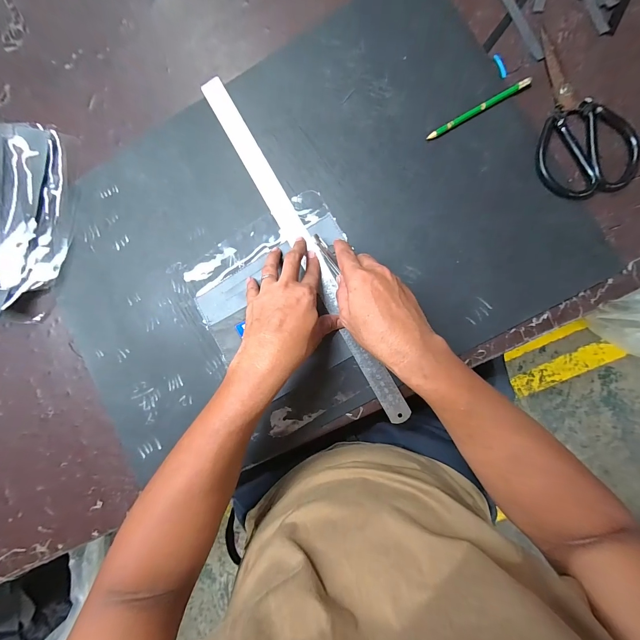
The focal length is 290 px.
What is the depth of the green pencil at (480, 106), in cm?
37.1
